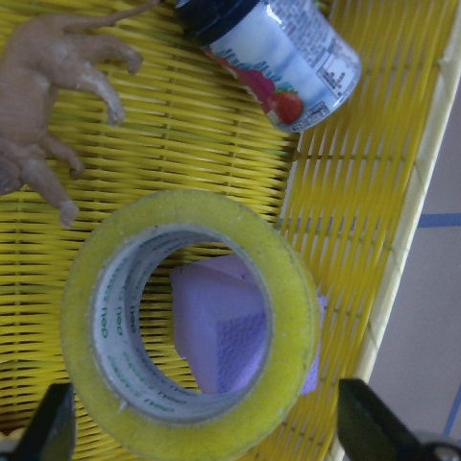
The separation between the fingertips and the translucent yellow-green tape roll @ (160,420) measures 3 cm.
